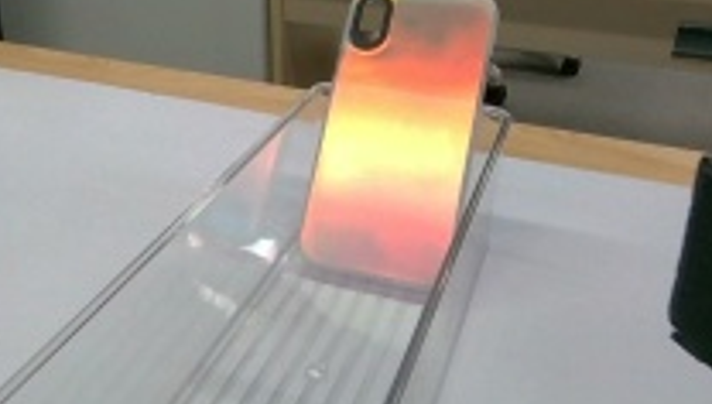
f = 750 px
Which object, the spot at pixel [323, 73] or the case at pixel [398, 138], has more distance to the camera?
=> It would be the spot at pixel [323, 73].
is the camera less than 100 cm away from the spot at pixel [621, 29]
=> No.
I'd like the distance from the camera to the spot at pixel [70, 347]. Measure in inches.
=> 8.5 in, roughly.
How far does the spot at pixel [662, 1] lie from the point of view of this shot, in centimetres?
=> Around 138.8 cm.
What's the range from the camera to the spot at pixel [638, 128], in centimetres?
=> 198.5 cm, roughly.
